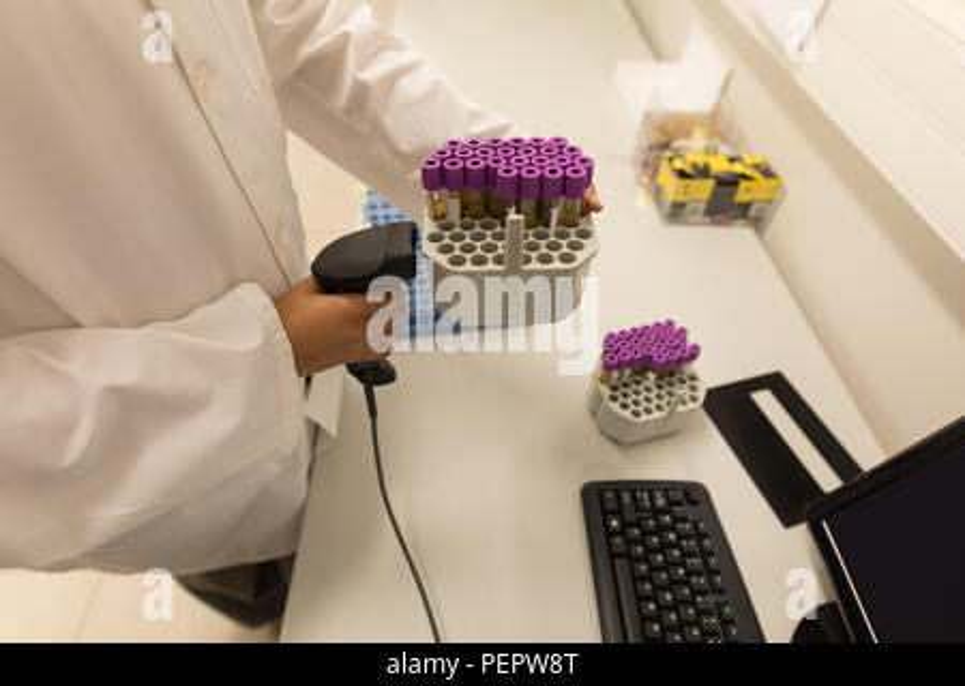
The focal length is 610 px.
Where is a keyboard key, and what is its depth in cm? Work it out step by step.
Pixel: (627, 601)
Edge pixels: (620, 558), (635, 642)
Span in pixels = sqrt((635 - 620)^2 + (642 - 558)^2) = 85 px
Physical span: about 8.9 cm
Depth = focal length * physical span / span in pixels = 610 * 8.9 / 85 = 63.9 cm
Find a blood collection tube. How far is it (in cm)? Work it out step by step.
Pixel: (528, 196)
Edge pixels: (528, 230), (530, 168)
Span in pixels = sqrt((530 - 528)^2 + (230 - 168)^2) = 62 px
Physical span: about 5.7 cm
Depth = focal length * physical span / span in pixels = 610 * 5.7 / 62 = 56.1 cm
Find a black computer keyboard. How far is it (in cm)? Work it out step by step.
Pixel: (665, 567)
Edge pixels: (595, 483), (728, 642)
Span in pixels = sqrt((728 - 595)^2 + (642 - 483)^2) = 207 px
Physical span: about 22.5 cm
Depth = focal length * physical span / span in pixels = 610 * 22.5 / 207 = 66.3 cm
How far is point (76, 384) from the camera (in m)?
0.502
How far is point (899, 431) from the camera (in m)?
0.796
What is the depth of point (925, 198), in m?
0.675
